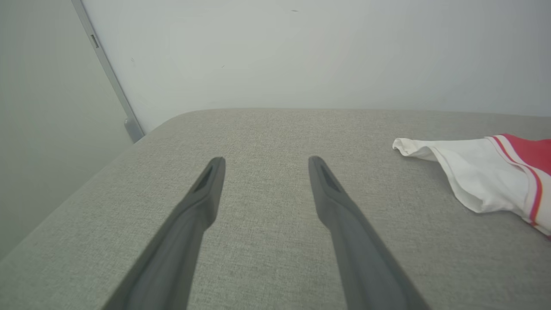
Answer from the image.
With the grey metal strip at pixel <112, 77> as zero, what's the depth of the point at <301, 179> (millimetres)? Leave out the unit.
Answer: -438
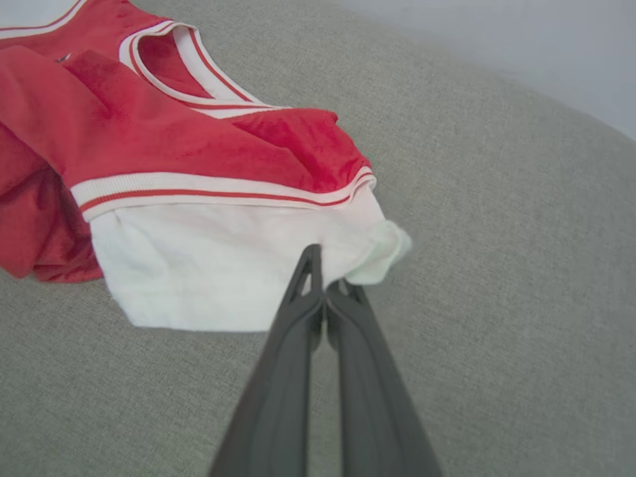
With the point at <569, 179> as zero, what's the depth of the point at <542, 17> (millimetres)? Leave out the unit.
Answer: 126
